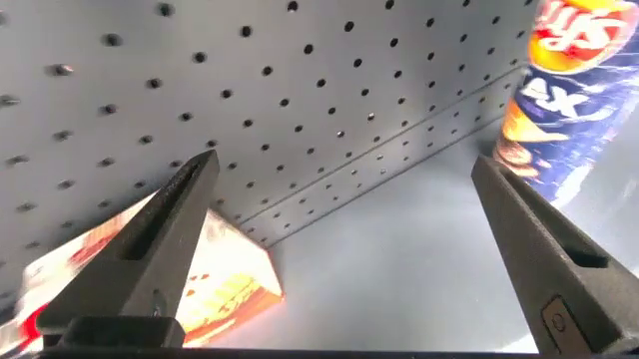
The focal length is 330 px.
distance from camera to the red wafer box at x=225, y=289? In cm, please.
~21.4 centimeters.
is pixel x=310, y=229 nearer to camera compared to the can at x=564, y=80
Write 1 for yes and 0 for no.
0
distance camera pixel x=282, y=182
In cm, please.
~24.7 centimeters.
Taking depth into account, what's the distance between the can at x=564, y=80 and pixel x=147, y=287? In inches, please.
~7.7 inches.
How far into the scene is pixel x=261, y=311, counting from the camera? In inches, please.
~10.8 inches.
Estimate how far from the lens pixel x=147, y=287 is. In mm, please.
~76 millimeters.
